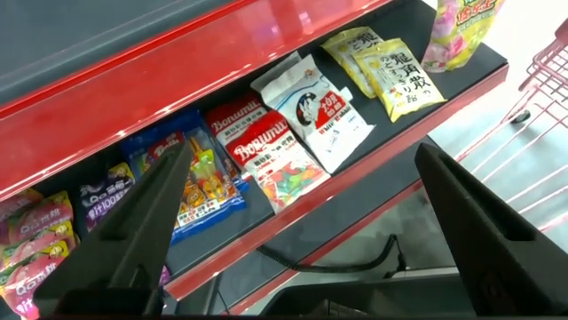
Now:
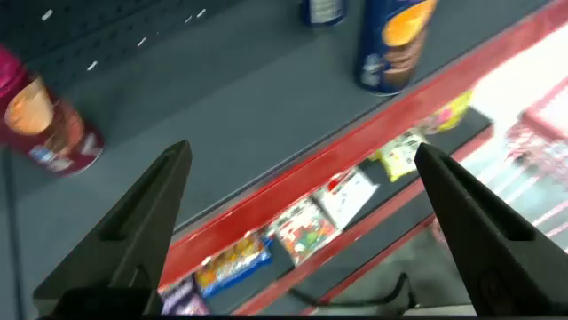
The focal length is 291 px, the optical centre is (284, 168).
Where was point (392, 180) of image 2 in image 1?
[392, 119]
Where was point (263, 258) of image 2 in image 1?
[236, 201]
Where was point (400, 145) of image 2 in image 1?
[404, 80]
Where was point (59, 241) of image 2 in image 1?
out of view
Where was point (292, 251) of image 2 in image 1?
[272, 195]
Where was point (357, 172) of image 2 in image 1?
[350, 109]
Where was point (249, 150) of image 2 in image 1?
out of view
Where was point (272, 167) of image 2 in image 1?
out of view
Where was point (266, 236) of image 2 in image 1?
[240, 178]
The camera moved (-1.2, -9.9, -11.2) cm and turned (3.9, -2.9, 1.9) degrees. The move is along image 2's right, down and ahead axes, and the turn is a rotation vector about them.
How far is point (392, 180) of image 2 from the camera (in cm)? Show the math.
In image 1: (392, 119)
Lens distortion: small
Corrected for the turn = (392, 119) rotated by (-3.9, 2.9, -1.9) degrees = (407, 135)
Shift in y = 135 − 180 = -45 px
Pixels from centre = 135 − 168 = -33 px
Depth = (focal length × move down − pixels from centre × move ahead) / shift = (291 × (-9.9) − (-33) × (-11.2)) / (-45) = (-2880.9 − 369.6) / (-45) = -3250.5 / (-45) = 72.2 cm
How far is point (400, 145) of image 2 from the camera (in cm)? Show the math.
In image 1: (404, 80)
Lens distortion: small
Corrected for the turn = (404, 80) rotated by (-3.9, 2.9, -1.9) degrees = (416, 95)
Shift in y = 95 − 145 = -50 px
Pixels from centre = 95 − 168 = -73 px
Depth = (focal length × move down − pixels from centre × move ahead) / shift = (291 × (-9.9) − (-73) × (-11.2)) / (-50) = (-2880.9 − 817.6) / (-50) = -3698.5 / (-50) = 74.0 cm
